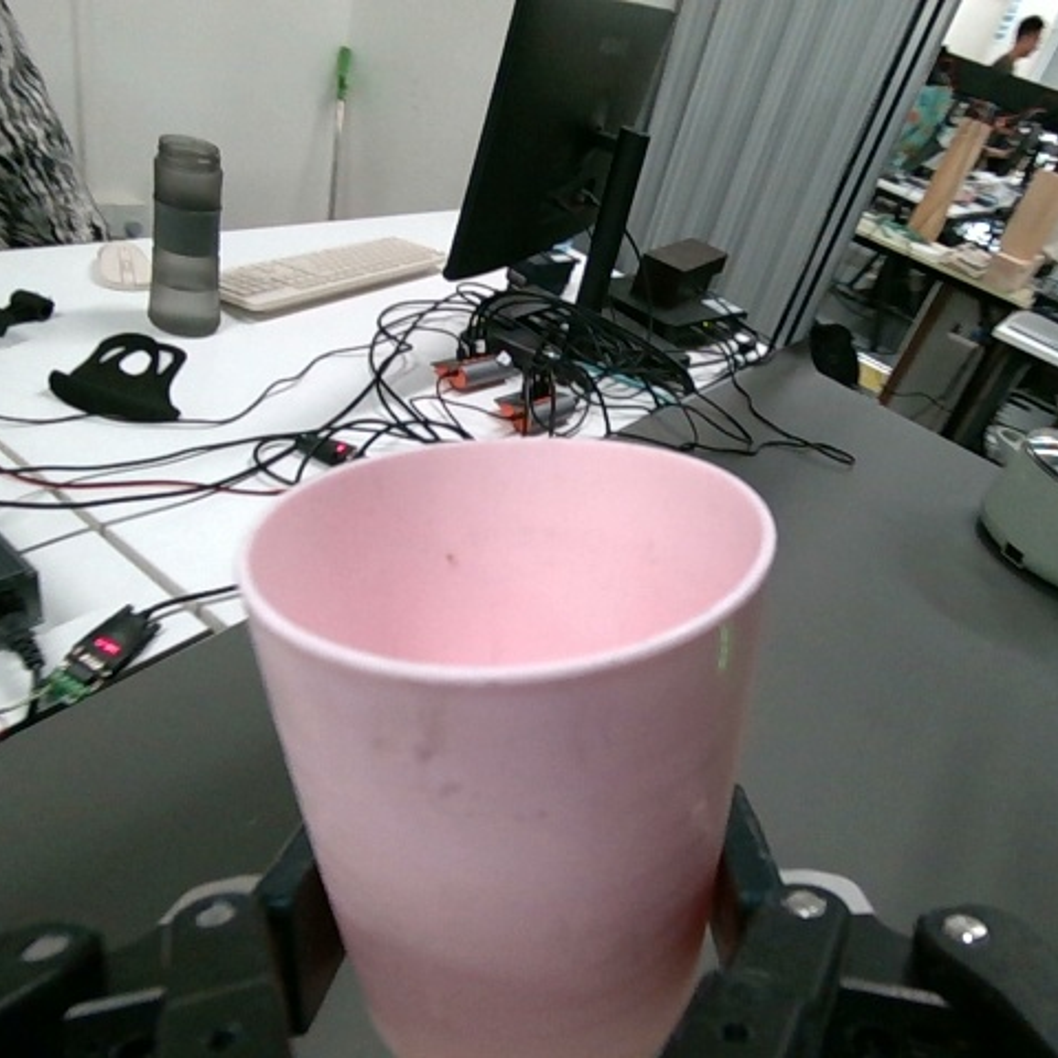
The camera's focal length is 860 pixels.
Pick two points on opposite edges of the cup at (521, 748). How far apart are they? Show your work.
Actual size ≈ 5.5 cm
Opposite edges: (283, 748), (737, 748)
Size in the image = 737 - 283 = 454 px
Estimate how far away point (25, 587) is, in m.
0.58
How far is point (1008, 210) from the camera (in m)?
2.66
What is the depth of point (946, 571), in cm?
105.9
